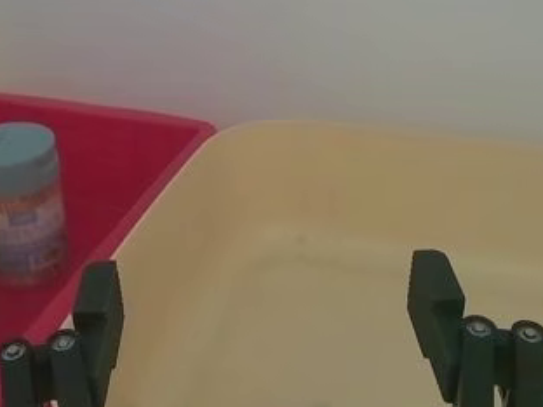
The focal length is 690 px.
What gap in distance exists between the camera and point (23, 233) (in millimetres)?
354

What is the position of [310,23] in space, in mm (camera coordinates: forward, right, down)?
(401, 23, -107)

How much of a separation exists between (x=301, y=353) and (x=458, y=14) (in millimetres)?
200

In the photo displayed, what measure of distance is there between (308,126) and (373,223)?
2.76 inches

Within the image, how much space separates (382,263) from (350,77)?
112 millimetres

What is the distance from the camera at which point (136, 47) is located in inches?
17.41

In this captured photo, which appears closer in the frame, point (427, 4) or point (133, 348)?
point (133, 348)

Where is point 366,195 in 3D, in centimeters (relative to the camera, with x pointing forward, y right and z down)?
(40.4, 5.5, -0.5)

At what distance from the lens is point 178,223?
1.120 feet

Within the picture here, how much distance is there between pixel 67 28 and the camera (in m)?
0.449

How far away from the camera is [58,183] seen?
365 mm

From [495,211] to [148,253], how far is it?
0.651 ft

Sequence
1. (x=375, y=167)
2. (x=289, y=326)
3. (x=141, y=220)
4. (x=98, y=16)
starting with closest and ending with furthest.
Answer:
(x=141, y=220)
(x=289, y=326)
(x=375, y=167)
(x=98, y=16)

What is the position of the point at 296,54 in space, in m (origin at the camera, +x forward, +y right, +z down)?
(0.415, 0.015, -0.091)

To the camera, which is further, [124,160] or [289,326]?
[124,160]

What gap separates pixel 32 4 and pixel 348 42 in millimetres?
216

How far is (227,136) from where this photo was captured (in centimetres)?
38.5

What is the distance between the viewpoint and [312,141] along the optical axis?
1.305 ft

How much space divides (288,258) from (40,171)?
150mm

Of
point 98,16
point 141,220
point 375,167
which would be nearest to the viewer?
point 141,220

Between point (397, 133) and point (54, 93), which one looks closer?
point (397, 133)

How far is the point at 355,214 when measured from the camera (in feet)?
1.347

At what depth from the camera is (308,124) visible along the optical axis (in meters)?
0.395
